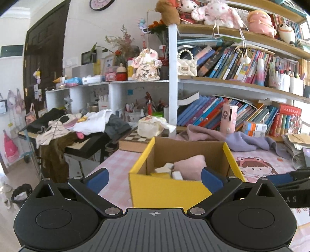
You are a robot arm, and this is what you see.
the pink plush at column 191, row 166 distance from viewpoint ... 38.7 centimeters
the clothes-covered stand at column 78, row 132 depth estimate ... 69.5 centimeters
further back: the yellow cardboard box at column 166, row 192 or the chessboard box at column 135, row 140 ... the chessboard box
